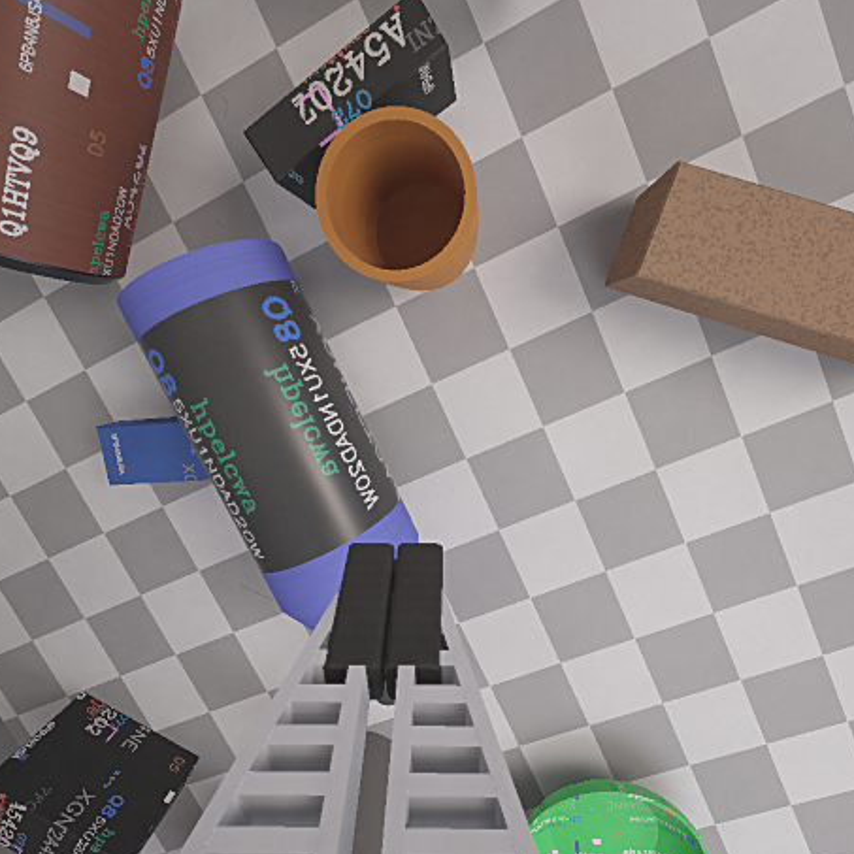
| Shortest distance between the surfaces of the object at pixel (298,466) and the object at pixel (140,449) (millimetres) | 10 |
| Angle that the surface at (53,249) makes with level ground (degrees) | 64 |
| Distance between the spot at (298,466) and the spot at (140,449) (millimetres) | 99 |
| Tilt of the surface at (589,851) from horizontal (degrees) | 0 |
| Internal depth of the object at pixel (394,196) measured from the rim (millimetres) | 56 |
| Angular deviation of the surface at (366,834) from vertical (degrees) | 1 |
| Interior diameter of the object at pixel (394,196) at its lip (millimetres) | 40 |
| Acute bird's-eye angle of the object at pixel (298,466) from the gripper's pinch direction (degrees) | 66 |
